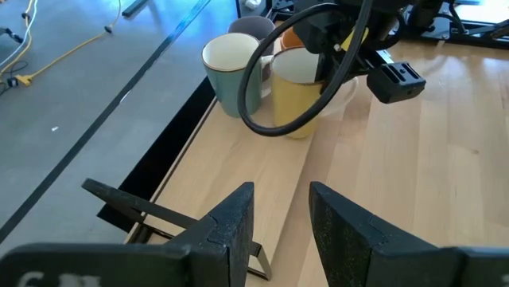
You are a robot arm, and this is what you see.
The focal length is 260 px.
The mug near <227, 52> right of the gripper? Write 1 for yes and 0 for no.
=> 0
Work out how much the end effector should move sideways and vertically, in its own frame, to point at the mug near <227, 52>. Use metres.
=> left 0.058 metres, up 0.056 metres
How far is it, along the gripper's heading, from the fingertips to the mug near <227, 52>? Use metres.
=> approximately 0.332 metres
